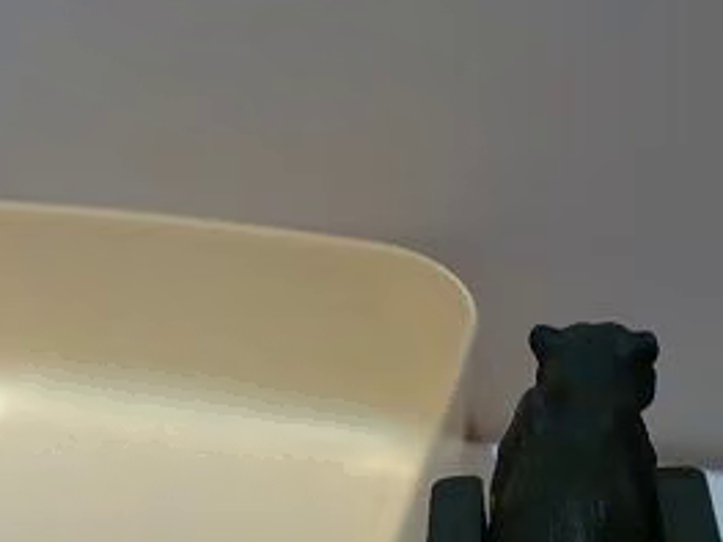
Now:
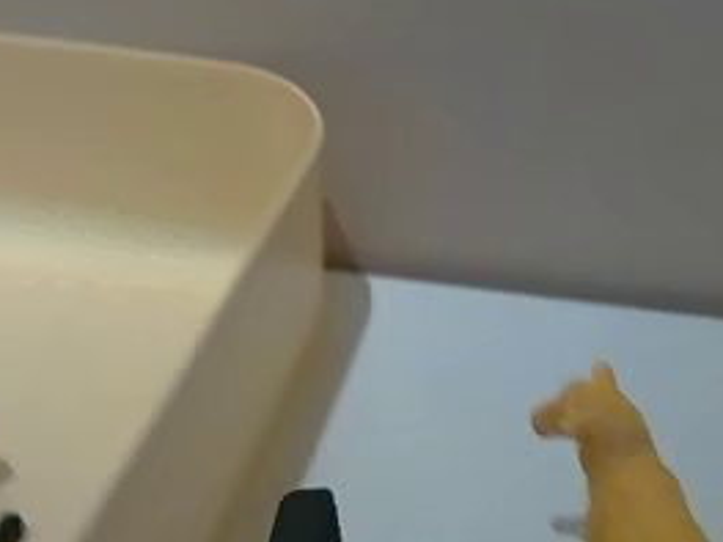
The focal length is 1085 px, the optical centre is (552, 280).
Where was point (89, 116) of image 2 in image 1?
[231, 291]
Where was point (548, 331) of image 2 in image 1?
hidden
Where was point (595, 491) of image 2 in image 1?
out of view
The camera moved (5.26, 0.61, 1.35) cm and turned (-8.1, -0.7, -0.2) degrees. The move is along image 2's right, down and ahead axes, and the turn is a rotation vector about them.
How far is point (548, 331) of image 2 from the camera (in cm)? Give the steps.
Same point in image 1: hidden, so can't triangulate
Depth ≈ 39.5 cm
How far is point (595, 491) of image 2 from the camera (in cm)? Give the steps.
Same point in image 1: out of view, so can't triangulate
Depth ≈ 27.9 cm
